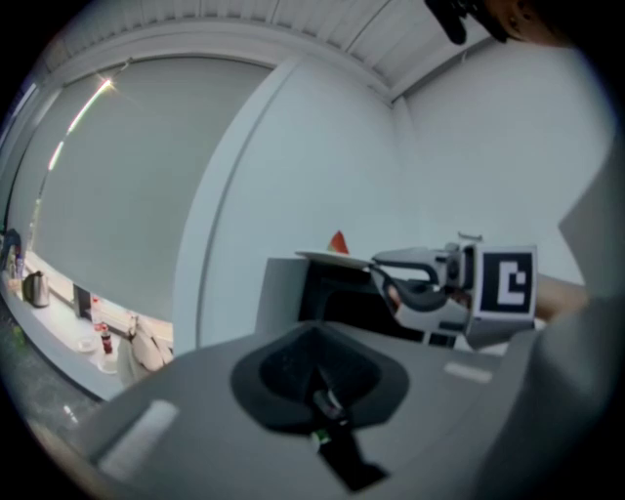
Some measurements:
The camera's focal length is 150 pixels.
Which is farther away in this picture, the point at (412, 194) or the point at (239, 244)? The point at (412, 194)
Guess how far the point at (276, 163) is from the lens. Measure in cm. A rough figure will do. 57 centimeters
What's the camera depth reading for the point at (269, 116) in cm? A rough figure will do. 57 centimeters
Find the real distance, not the image one, between the point at (191, 260) and the point at (412, 194). Measure in cm. A rough figure will do. 117 centimeters
What is the depth value of the point at (193, 306) in cm? A rough figure will do. 41 centimeters
distance from camera to the point at (217, 177) in cm? A rough figure will do. 47 centimeters
Compute the depth of the point at (191, 260) in camera coordinates. Measure in cm. A rough figure will do. 42 centimeters
